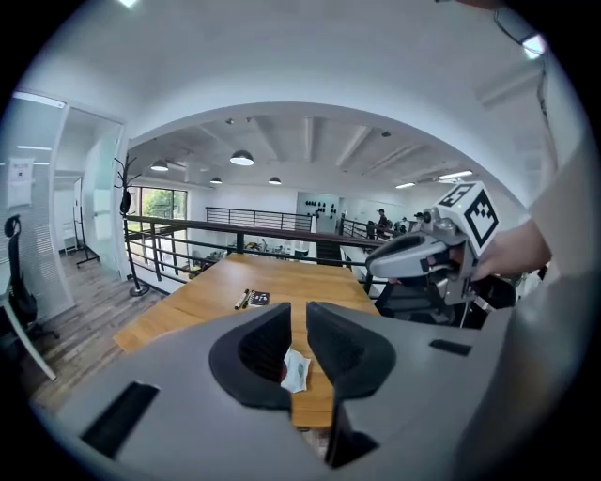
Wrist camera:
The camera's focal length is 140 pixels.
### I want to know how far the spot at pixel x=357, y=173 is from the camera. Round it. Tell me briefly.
The depth of the spot at pixel x=357, y=173 is 20 ft.

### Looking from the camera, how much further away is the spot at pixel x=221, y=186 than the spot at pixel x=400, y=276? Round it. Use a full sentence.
The distance from the camera to the spot at pixel x=221, y=186 exceeds that to the spot at pixel x=400, y=276 by 21 ft.

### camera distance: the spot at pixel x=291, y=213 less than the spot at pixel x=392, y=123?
No

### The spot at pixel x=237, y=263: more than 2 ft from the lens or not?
Yes

